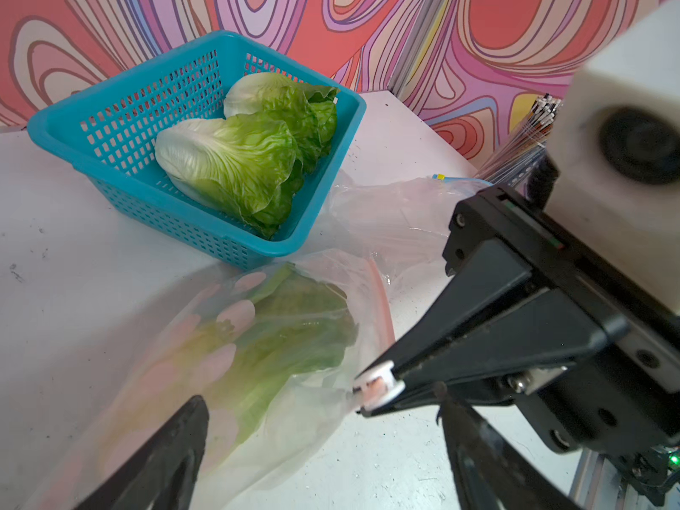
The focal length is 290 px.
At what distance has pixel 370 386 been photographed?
106 millimetres

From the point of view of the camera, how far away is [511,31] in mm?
618

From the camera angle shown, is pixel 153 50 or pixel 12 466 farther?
pixel 153 50

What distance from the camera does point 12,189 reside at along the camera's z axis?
29.8 centimetres

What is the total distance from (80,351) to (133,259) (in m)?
0.096

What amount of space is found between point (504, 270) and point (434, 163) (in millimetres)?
584

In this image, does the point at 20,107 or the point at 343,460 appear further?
the point at 20,107

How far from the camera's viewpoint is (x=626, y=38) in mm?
68

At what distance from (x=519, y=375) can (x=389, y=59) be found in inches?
32.63

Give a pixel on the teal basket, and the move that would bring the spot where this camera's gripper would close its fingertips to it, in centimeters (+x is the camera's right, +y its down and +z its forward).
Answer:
(60, 132), offset (-25.6, -15.6, 15.3)

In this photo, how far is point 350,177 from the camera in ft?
1.697

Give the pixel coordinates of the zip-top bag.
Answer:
(188, 362)

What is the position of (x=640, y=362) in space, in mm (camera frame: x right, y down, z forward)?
(99, 33, 100)

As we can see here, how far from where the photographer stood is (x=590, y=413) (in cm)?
11.8

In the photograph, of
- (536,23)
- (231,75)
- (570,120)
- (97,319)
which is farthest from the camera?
(536,23)

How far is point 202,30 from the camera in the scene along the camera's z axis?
43.8 cm

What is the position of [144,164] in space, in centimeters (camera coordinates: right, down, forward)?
(-25.6, -11.1, 35.7)

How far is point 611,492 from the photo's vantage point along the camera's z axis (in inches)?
14.02

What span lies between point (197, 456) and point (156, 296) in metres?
0.255
